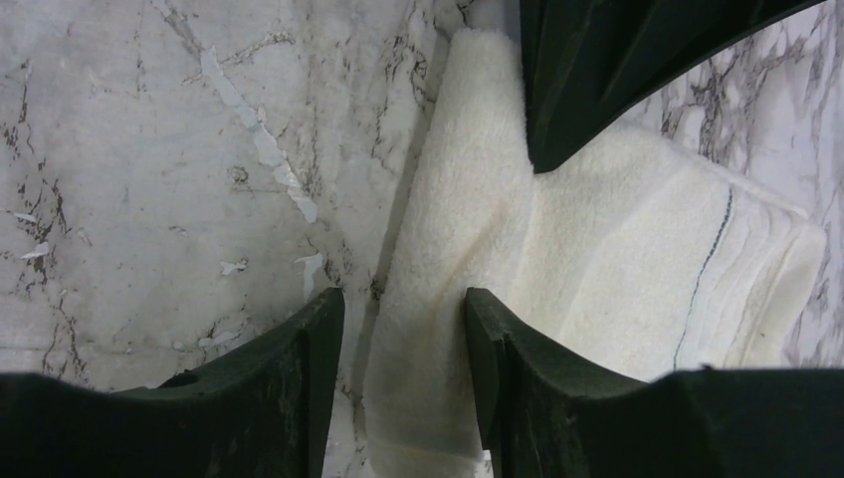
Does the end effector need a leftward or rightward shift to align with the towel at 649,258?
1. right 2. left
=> 1
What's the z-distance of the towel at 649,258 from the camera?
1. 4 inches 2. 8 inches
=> 2
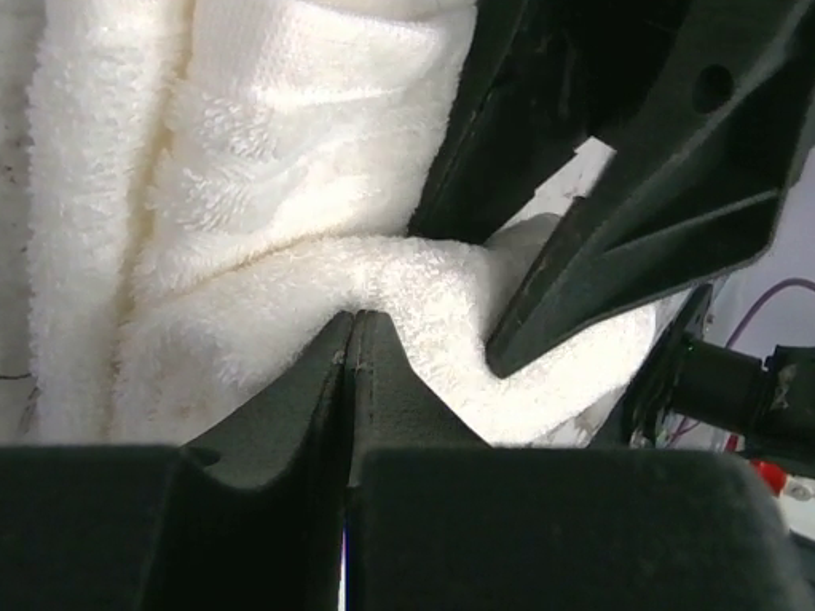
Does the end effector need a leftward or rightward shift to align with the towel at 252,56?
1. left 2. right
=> 1
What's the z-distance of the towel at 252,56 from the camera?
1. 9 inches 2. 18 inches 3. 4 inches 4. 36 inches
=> 3
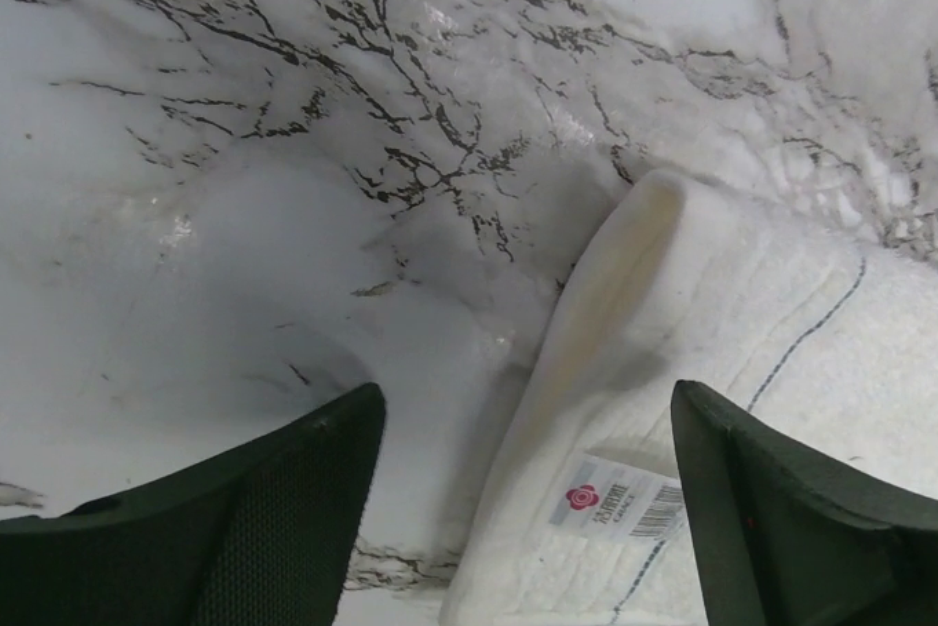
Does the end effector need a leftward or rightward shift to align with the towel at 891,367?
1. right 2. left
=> 1
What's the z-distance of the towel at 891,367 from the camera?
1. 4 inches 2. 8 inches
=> 2
